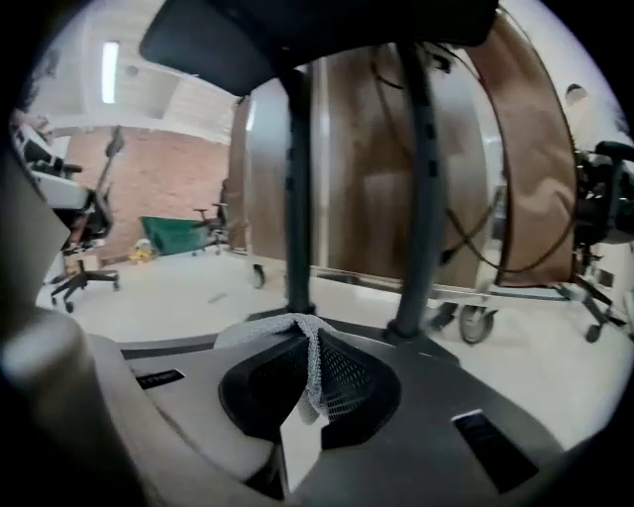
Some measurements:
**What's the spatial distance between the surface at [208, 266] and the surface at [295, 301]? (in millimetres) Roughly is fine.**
1293 mm

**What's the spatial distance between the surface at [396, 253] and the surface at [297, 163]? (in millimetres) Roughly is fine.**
251 mm

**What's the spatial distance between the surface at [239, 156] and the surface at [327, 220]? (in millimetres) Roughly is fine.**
634 mm

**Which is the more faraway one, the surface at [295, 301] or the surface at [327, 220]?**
the surface at [327, 220]

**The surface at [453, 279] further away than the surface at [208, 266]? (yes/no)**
no

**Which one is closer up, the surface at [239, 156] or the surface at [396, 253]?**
the surface at [396, 253]

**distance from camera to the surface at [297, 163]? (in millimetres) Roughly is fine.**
211 mm

